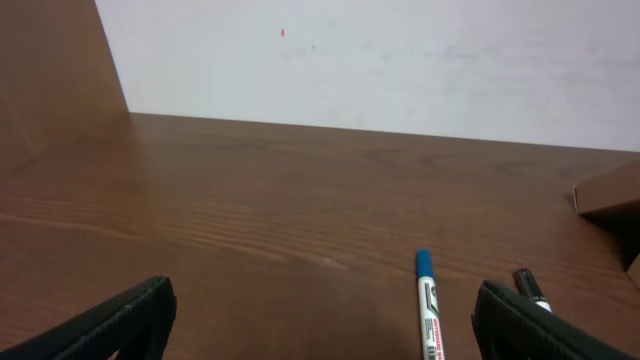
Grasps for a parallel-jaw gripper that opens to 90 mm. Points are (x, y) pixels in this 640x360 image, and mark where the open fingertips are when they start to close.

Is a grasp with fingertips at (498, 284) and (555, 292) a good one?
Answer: Yes

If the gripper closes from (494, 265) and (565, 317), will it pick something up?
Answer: No

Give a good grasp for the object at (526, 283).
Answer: [[508, 288], [547, 291]]

